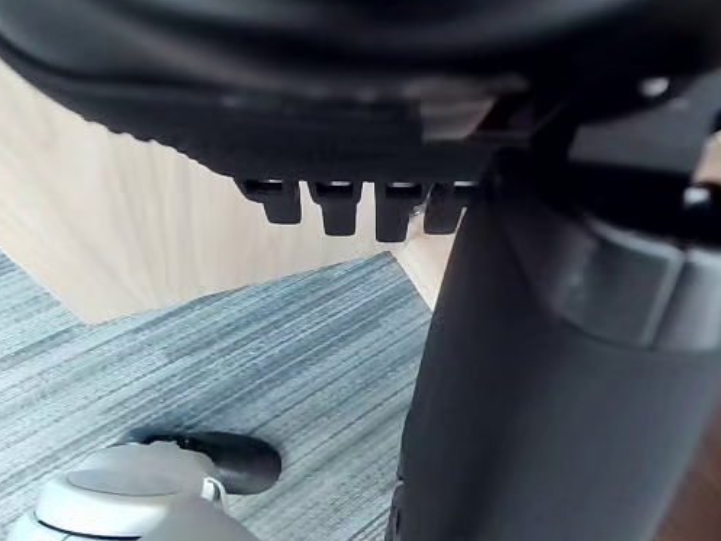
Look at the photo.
farther from camera (the wood panel @ (x=76, y=190) vs the spot at (x=190, y=251)):
The spot at (x=190, y=251)
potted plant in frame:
No
distance from the spot at (x=280, y=448) to the spot at (x=399, y=530):
53 centimeters
camera depth of the spot at (x=543, y=25):
4 centimeters
